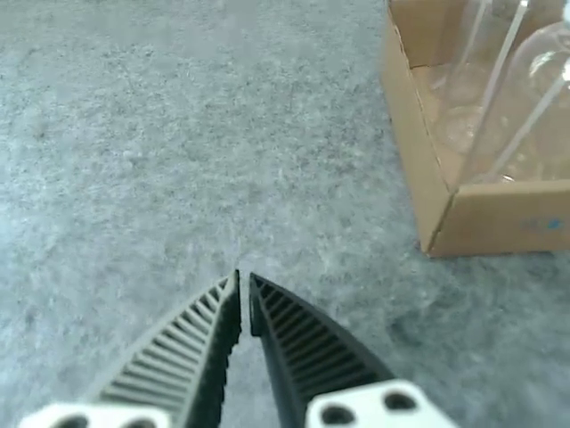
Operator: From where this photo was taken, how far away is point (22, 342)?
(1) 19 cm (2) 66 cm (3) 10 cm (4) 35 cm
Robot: (1) 19 cm
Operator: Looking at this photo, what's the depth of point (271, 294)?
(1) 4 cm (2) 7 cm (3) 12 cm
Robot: (3) 12 cm
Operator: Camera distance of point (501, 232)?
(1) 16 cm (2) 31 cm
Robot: (1) 16 cm
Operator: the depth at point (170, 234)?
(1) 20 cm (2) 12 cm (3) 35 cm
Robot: (1) 20 cm
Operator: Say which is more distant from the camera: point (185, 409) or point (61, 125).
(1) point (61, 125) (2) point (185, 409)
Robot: (1) point (61, 125)
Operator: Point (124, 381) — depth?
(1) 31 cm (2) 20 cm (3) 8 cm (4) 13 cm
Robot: (3) 8 cm
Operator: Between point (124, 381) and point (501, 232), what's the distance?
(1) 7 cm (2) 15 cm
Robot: (2) 15 cm
